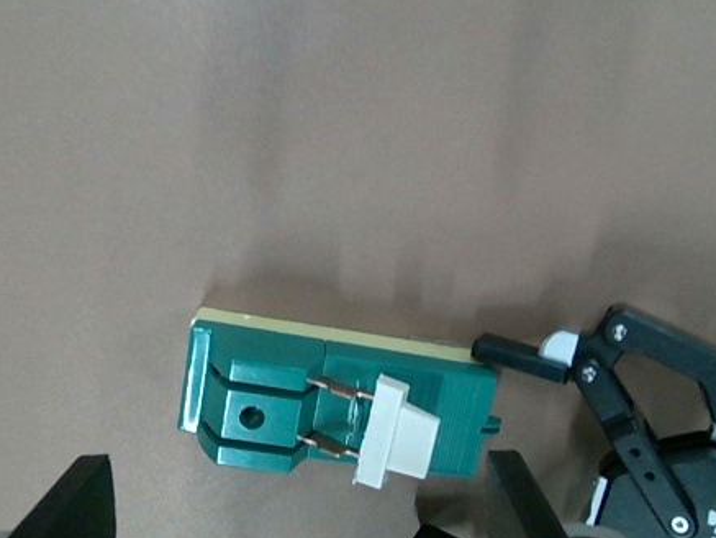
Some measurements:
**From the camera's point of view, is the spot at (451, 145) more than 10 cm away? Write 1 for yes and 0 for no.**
1

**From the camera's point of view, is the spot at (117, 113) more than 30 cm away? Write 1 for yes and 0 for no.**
0

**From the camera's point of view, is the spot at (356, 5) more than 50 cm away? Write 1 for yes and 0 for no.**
0

